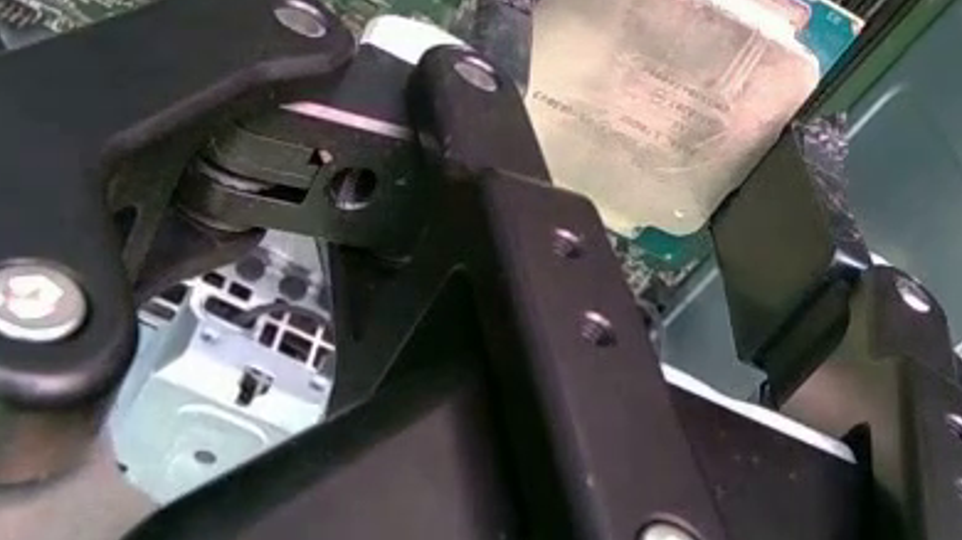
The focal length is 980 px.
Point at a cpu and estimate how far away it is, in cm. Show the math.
Pixel: (677, 65)
Endpoints: (535, 3), (770, 144)
Size in the image = sqrt((770 - 535)^2 + (144 - 3)^2) = 274 px
Actual size: about 4.2 cm
Distance from the camera = focal length * actual size / size in the image = 980 * 4.2 / 274 = 15.0 cm
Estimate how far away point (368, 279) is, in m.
0.11
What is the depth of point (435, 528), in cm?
6.3
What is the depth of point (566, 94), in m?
0.14
